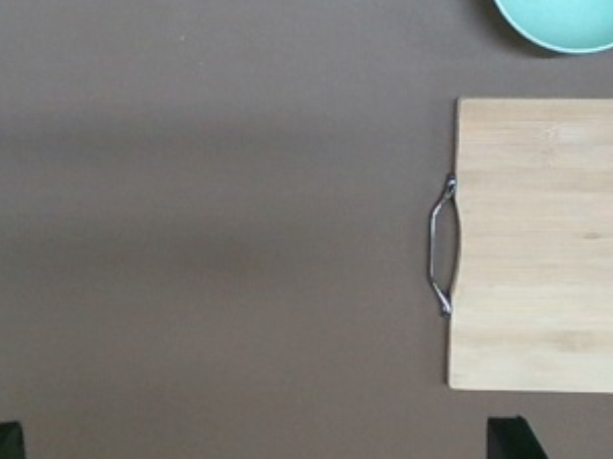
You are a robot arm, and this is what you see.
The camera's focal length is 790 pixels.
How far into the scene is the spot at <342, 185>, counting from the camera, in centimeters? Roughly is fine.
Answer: The spot at <342, 185> sits about 62 centimeters away.
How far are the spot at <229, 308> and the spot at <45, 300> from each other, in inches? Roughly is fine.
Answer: My estimate is 6 inches.
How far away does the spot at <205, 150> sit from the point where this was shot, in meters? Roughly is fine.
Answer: I'd estimate 0.62 meters.
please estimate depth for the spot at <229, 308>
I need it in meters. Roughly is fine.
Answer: I'd say 0.65 meters.
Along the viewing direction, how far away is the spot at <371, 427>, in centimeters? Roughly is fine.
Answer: About 67 centimeters.
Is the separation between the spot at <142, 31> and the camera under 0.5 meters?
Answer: no
